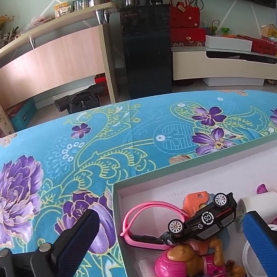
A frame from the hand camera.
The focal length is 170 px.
Can you estimate how far the point at (182, 20) is from the white cylinder located at (262, 203)? Roughly is fine. Answer: 1443 mm
In this picture, how far from the camera is the point at (261, 168)? Roughly is fine. Answer: 199 mm
Straight-line distance, the black toy car located at (201, 219) to the tablecloth located at (26, 187)? Roughly is fine. Answer: 284 mm
Checking: how far is the shallow white box located at (194, 171) from my camera right now? Roughly is fine. Answer: 212 mm
Which one is closer up, the black toy car located at (201, 219) or the tablecloth located at (26, 187)? Answer: the black toy car
